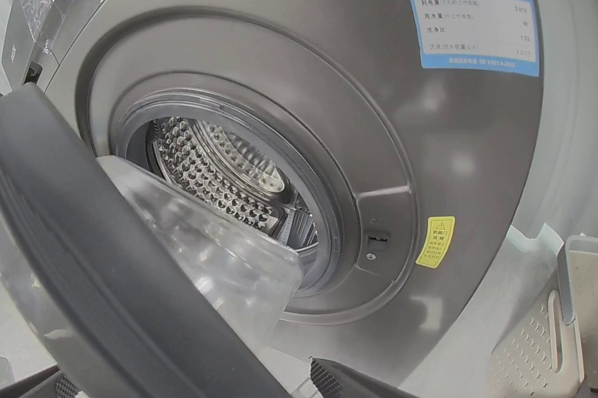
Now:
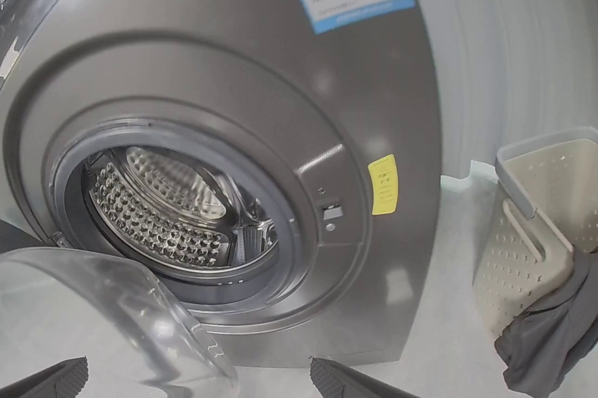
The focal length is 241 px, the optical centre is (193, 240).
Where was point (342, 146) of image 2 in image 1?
[409, 188]
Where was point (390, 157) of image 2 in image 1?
[451, 219]
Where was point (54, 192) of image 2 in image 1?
[119, 141]
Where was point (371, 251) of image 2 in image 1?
[401, 291]
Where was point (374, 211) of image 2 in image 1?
[418, 260]
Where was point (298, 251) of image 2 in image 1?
[333, 264]
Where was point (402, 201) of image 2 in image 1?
[446, 263]
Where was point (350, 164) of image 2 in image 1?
[410, 208]
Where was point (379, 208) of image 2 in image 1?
[423, 260]
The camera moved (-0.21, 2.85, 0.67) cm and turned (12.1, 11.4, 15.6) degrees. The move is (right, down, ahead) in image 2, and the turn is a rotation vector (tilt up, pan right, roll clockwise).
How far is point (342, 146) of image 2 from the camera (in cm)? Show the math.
Same point in image 1: (409, 188)
Lens distortion: too large to triangulate
Estimated depth ≈ 14.5 cm
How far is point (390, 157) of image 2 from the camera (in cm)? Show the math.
Same point in image 1: (451, 219)
Lens distortion: too large to triangulate
Estimated depth ≈ 13.5 cm
